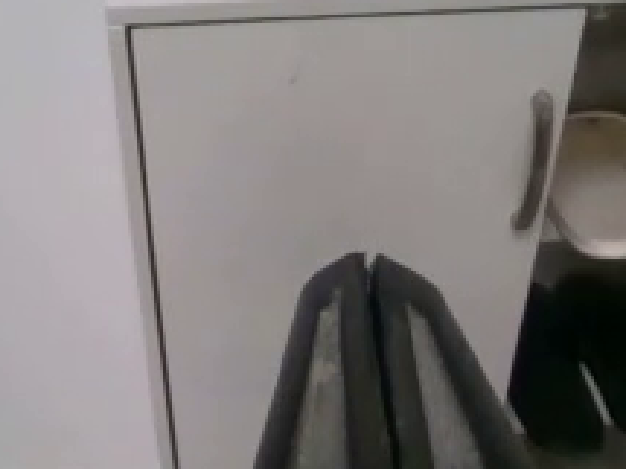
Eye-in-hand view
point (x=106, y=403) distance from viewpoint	927 mm
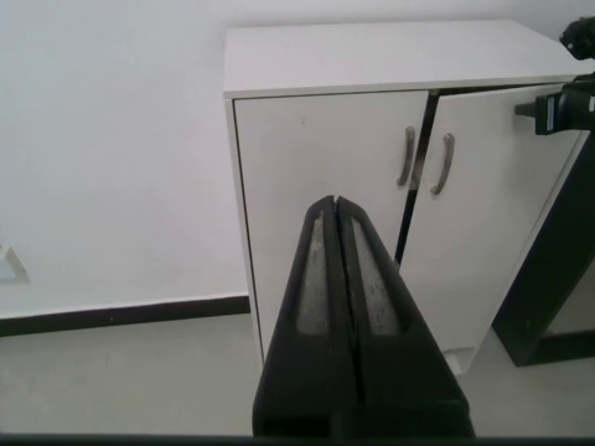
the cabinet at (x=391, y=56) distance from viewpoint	513 mm
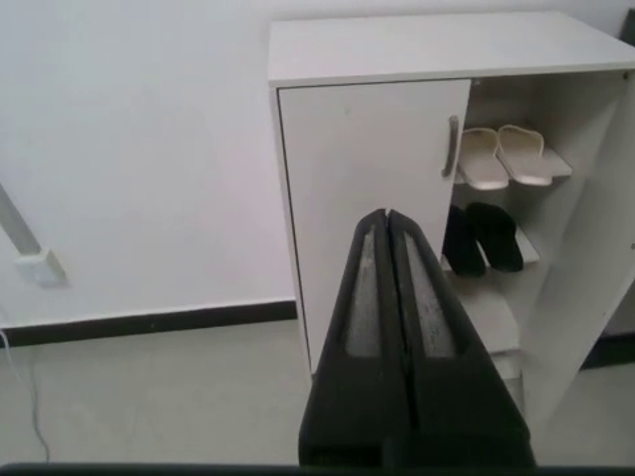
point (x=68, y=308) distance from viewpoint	1030 mm
